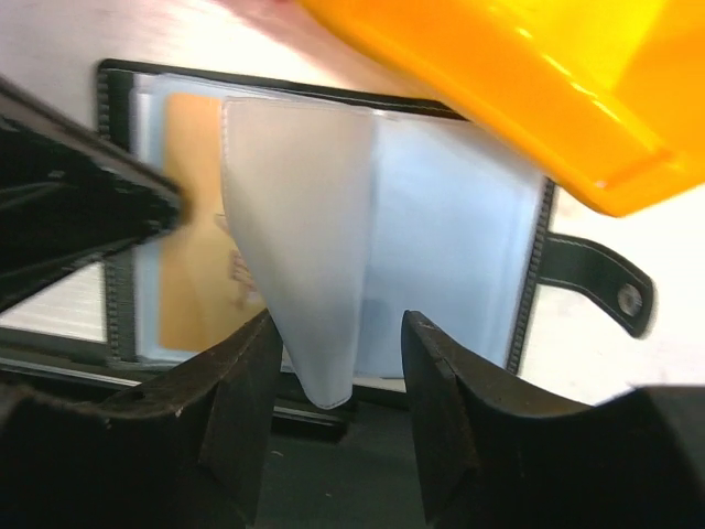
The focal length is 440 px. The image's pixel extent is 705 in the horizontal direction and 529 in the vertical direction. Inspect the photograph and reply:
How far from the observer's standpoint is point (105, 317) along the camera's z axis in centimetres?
15.3

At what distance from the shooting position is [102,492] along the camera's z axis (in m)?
0.047

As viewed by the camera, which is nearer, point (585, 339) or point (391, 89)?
point (391, 89)

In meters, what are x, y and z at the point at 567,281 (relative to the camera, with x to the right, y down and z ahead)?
(0.087, 0.007, 0.172)

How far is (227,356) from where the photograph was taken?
0.097 metres

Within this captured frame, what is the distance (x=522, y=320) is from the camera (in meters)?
0.174

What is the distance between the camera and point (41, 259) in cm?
10.2

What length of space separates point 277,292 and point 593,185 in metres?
0.105

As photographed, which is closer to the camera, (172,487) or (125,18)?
(172,487)

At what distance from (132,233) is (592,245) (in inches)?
6.38

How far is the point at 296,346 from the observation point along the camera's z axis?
151mm

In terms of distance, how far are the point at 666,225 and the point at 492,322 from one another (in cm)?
8.2

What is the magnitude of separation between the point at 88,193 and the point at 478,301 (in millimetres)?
134

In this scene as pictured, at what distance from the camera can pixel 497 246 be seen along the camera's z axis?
16.5 cm

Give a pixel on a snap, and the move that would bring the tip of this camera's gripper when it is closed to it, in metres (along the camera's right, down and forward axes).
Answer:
[629,299], offset (0.098, -0.006, -0.004)

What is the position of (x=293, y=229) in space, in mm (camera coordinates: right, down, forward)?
(-19, -11, 143)

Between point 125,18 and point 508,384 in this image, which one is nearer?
point 508,384

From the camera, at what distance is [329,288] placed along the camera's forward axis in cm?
15.1
